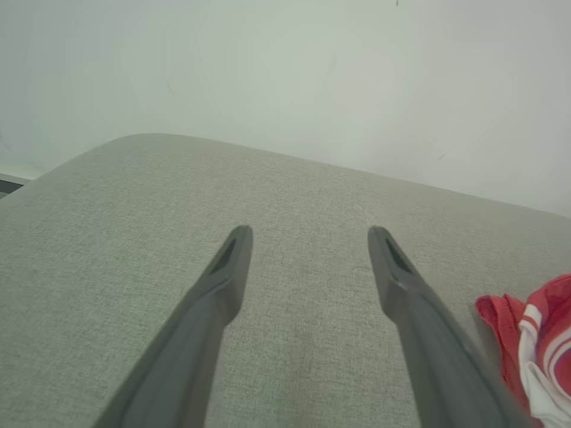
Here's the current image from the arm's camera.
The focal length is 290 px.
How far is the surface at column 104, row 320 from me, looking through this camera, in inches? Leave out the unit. 7
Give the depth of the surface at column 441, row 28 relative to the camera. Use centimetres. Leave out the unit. 50
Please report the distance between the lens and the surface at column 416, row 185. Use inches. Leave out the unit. 17
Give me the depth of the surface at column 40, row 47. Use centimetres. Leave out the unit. 61
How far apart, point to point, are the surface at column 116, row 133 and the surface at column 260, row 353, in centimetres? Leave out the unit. 69
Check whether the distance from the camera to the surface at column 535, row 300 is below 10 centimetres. Nope.
